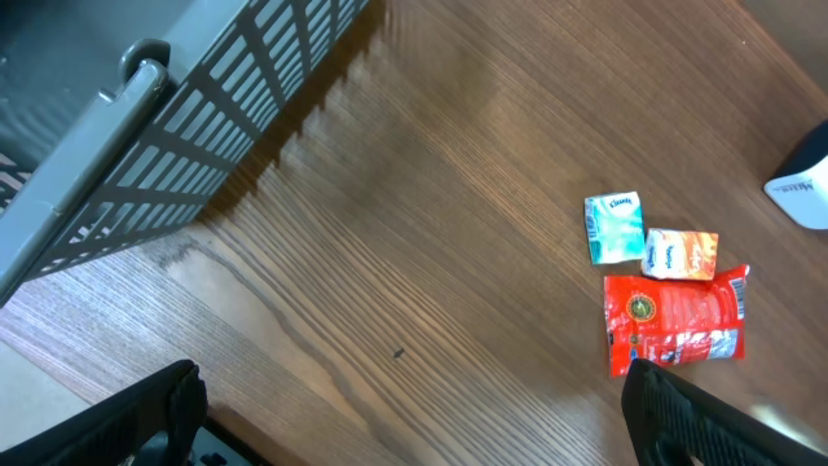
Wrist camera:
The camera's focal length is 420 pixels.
Could you tell me the side and height adjustment to line the gripper up with the basket at (119, 161)? No need to be exact. Answer: 135 mm left and 19 mm up
Could you tell me how far to the left or right the teal pack at (613, 209) is from the fingers? No need to be exact. Answer: 208 mm right
How far forward, along the gripper's axis, is the teal pack at (613, 209) from the tips of the jaws? No need to be exact. Answer: 335 mm
How far should I advance the hand so its fingertips are level with the basket at (119, 161)? No need to be exact. Answer: 115 mm
